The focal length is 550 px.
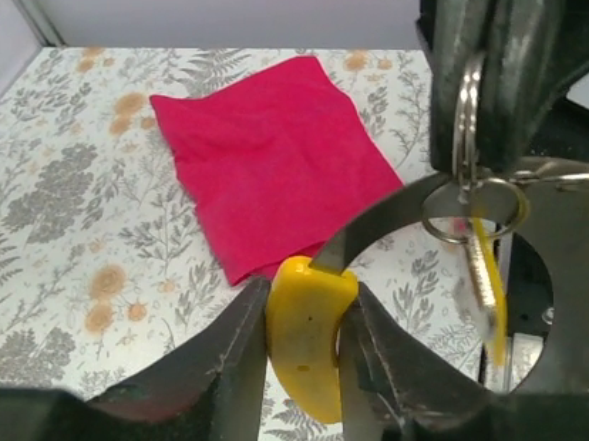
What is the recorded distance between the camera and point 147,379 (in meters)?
0.083

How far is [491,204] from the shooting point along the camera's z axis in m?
0.111

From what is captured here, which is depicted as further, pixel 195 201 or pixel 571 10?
pixel 195 201

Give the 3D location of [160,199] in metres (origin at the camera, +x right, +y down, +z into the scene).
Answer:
(-0.149, -0.023, 0.622)

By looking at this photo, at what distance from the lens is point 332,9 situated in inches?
28.69

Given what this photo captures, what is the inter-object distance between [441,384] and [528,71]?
4.7cm

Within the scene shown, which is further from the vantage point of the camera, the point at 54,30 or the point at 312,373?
the point at 54,30

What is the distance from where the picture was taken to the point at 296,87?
2.168ft

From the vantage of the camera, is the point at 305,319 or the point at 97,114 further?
the point at 97,114

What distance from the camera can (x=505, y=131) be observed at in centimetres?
7.9

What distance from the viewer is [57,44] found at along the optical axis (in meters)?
0.917

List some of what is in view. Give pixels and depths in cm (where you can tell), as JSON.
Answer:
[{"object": "yellow key", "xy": [309, 333], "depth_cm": 12.4}, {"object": "keyring", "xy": [467, 124]}]

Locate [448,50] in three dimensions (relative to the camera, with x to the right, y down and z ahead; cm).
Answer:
(2.3, -2.5, 8.2)

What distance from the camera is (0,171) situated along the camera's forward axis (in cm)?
71.6

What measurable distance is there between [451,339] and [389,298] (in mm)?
65

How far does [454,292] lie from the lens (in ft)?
1.561

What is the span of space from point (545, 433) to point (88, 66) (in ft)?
2.893

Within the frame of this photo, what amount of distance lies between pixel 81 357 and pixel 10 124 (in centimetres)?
41.3
